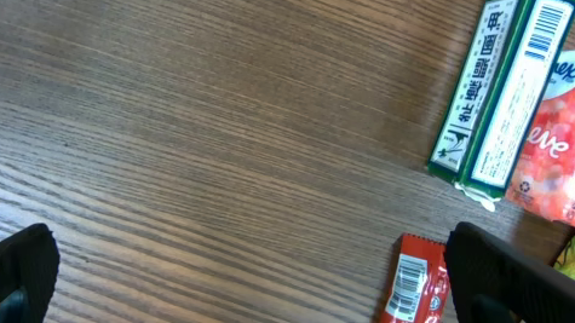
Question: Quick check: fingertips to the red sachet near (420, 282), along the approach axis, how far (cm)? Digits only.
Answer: 7.1

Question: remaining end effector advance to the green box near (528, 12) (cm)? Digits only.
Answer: 9.7

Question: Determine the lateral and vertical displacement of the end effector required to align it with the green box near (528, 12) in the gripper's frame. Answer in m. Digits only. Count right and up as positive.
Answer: 0.118, 0.035

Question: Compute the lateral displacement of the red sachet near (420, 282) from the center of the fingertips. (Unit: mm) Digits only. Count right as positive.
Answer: 87

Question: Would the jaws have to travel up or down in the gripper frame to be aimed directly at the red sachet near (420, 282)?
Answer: down

